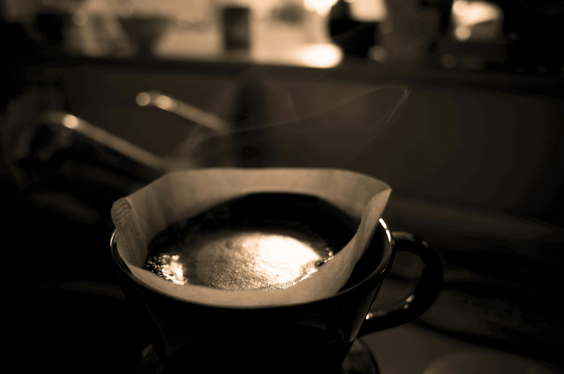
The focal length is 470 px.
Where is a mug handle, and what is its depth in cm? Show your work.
Location: (418, 294)
Edge pixels: (384, 329), (430, 248)
Size in pixels = √((430 - 384)² + (329 - 248)²) = 93 px
True size ≈ 4.0 cm
Depth = focal length × true size / size in pixels = 470 × 4.0 / 93 = 20.2 cm
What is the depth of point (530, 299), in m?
0.25
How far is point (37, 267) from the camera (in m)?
0.28
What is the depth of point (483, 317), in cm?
24.6
